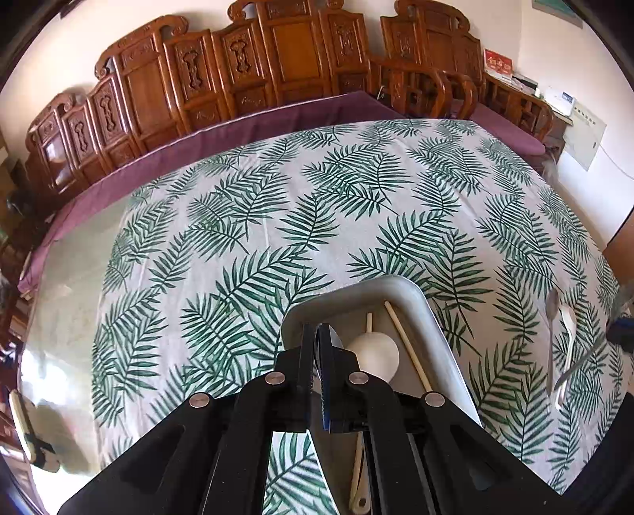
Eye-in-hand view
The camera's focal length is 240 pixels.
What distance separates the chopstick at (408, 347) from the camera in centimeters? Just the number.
21.4
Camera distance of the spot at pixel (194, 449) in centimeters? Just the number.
4.6
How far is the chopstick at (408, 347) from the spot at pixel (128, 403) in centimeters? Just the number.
32.8
